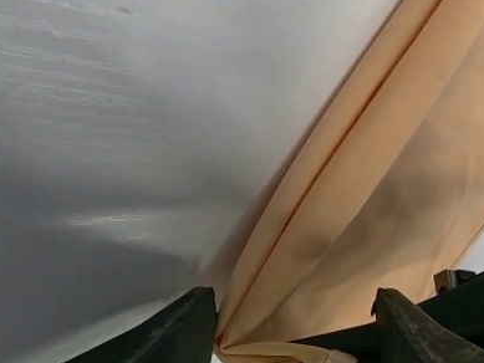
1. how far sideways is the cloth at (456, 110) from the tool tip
Right: 68 mm.
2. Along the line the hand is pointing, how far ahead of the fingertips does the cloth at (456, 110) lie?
Around 96 mm.
